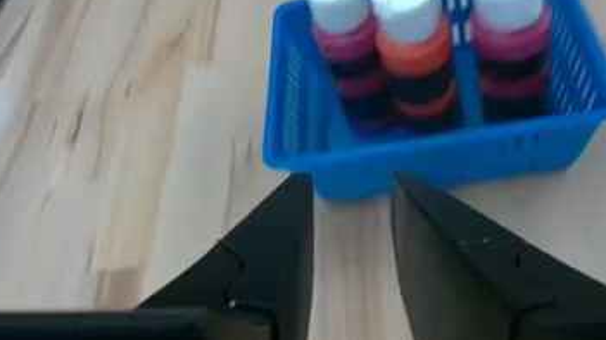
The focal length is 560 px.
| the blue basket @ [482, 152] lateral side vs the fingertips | Right |
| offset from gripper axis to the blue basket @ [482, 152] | Right: 6.7 cm, down: 5.0 cm |
